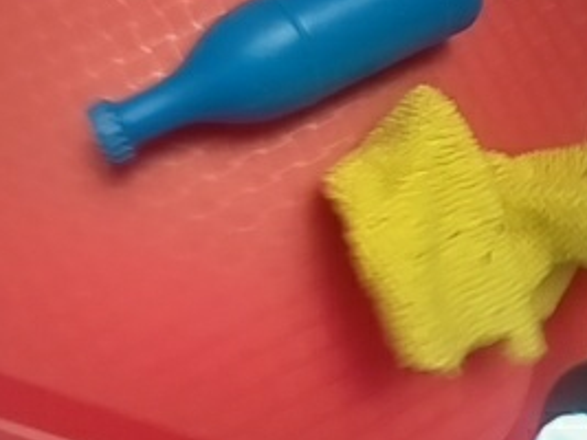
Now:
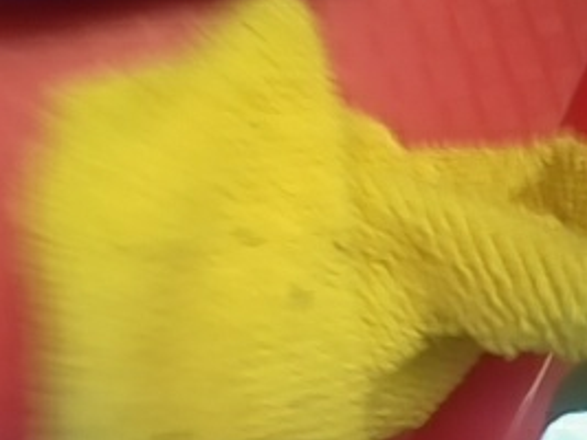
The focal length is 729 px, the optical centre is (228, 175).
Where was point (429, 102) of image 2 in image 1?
[508, 118]
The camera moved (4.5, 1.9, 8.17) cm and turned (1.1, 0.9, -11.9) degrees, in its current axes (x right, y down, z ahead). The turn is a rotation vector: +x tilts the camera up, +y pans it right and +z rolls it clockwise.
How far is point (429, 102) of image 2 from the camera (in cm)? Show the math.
Match in image 1: (508, 118)
Lens distortion: small
Without the rotation = (508, 118) rotated by (-1.1, -0.9, 11.9) degrees = (499, 190)
Disparity in y = 190 − 102 = 88 px
Pixels from centre = 190 − 175 = 15 px
Depth = (focal length × move down − pixels from centre × move ahead) / disparity = (729 × 1.9 − 15 × 8.17) / 88 = (1385.1 − 122.55) / 88 = 1262.55 / 88 = 14.3 cm
